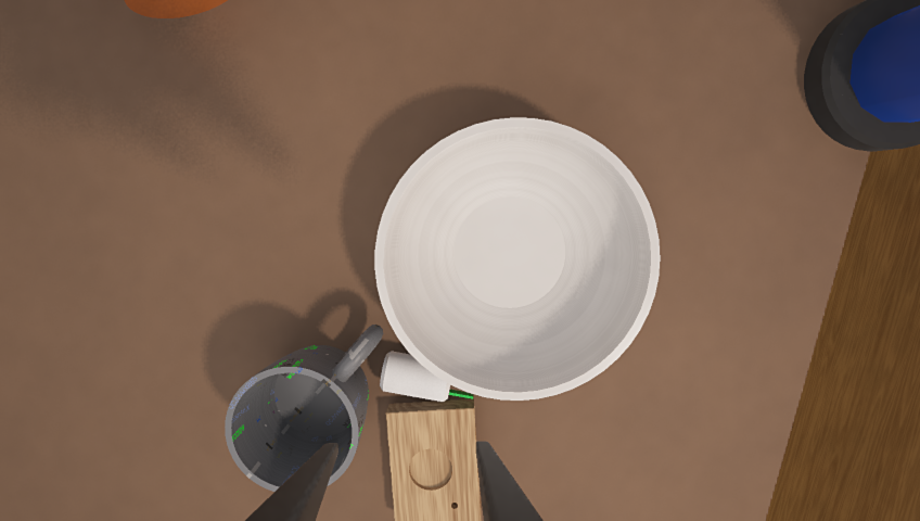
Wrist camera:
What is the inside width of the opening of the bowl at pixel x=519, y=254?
14.5 cm
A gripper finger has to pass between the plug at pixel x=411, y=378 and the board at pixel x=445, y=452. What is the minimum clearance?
0.5 cm
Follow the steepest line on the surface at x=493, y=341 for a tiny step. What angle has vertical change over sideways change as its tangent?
41°
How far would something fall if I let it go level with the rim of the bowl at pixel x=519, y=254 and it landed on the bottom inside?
5.2 cm
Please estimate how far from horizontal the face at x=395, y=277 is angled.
70°
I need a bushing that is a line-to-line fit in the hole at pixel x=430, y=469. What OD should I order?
2.8 cm
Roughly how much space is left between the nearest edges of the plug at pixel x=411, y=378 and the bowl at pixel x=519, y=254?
1.3 cm
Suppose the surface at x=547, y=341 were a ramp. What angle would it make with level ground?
46°
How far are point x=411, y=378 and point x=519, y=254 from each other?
10.2 cm
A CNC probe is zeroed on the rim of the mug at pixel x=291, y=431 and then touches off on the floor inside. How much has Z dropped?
5.6 cm
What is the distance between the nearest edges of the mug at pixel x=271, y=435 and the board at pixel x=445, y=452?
1.2 cm
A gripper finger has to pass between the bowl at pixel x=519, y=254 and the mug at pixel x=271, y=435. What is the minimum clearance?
1.2 cm
